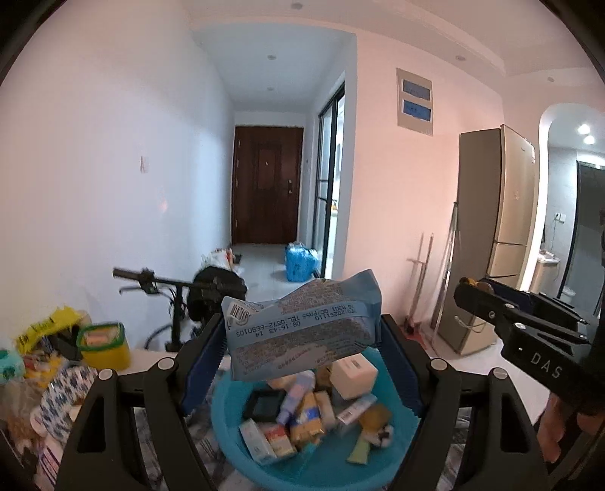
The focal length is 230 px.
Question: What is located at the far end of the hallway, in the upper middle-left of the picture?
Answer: A dark brown door

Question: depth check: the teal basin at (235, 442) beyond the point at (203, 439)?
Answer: No

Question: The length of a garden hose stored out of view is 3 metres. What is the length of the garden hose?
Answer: The garden hose is 3 metres long.

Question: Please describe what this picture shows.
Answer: A black gripper holds a packet above a round container of assorted small items, in a home with pale walls, a hallway, and a tall refrigerator on the right.

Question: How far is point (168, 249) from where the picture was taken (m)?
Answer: 1.5 m

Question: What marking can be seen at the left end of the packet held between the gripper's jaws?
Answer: A barcode is printed on a white patch there.

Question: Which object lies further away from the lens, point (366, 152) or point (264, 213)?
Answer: Point (264, 213)

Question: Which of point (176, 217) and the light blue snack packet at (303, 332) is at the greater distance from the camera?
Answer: Point (176, 217)

